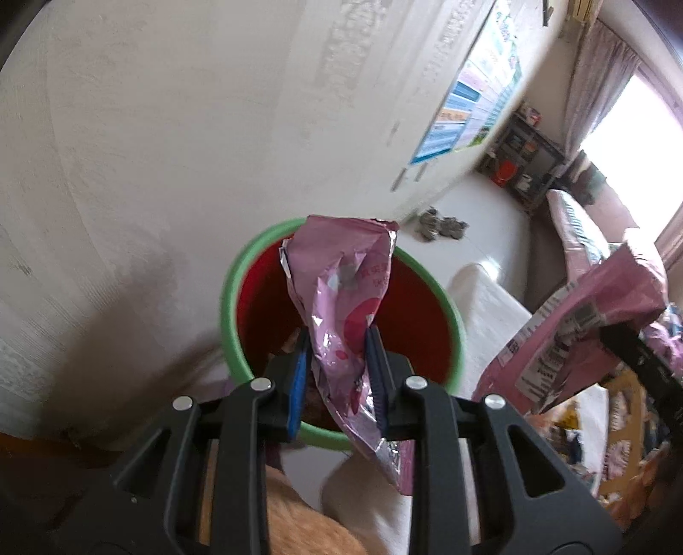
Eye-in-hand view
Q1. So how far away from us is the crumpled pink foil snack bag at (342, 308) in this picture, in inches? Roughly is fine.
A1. 5

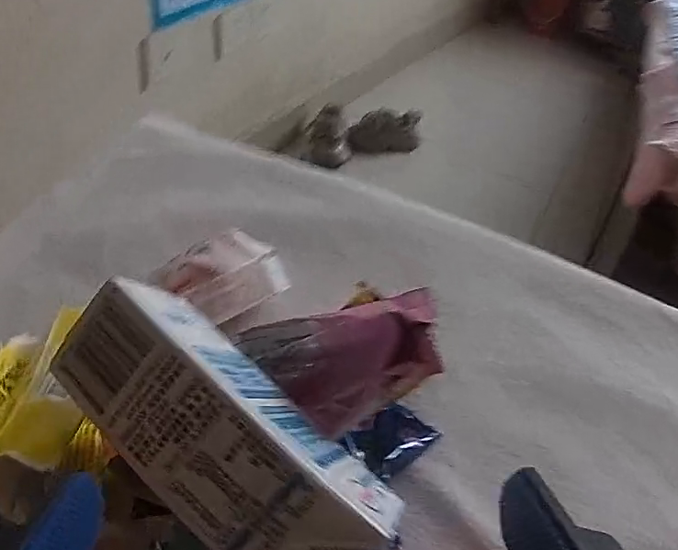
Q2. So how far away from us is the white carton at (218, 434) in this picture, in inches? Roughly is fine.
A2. 5

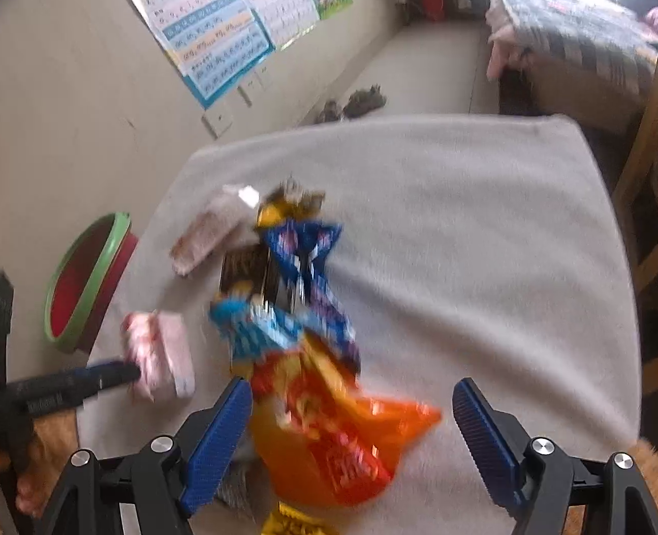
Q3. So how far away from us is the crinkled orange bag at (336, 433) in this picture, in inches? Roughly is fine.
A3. 5

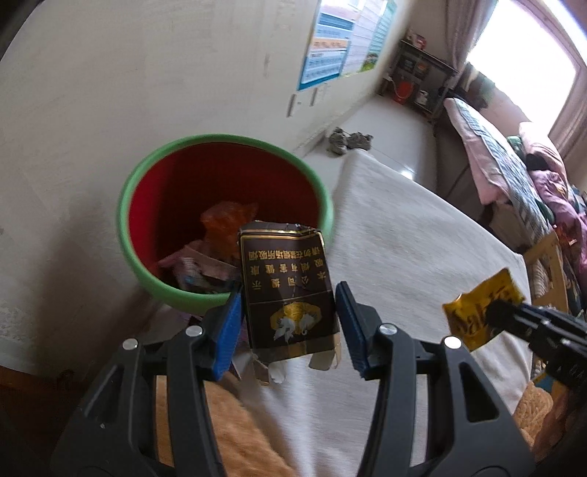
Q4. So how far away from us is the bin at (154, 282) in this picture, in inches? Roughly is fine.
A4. 7

